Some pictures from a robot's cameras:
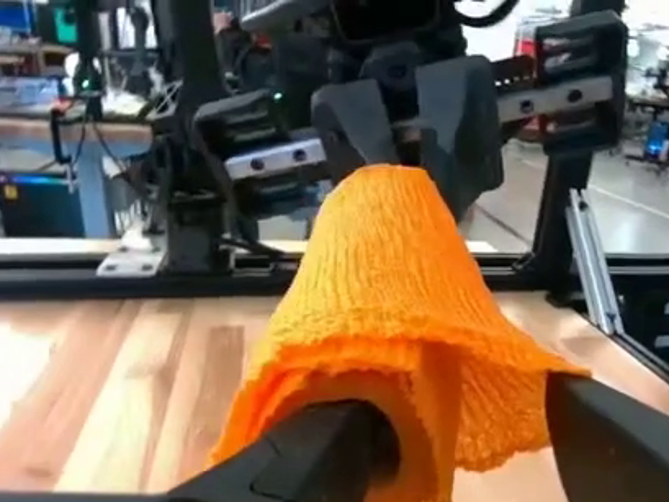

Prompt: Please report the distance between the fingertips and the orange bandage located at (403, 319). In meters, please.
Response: about 0.023 m

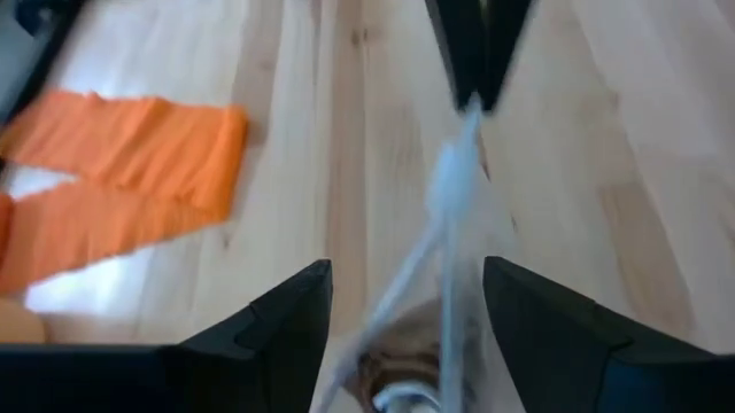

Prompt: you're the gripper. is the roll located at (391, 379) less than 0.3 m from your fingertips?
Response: yes

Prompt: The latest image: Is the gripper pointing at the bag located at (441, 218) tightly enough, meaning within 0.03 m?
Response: no

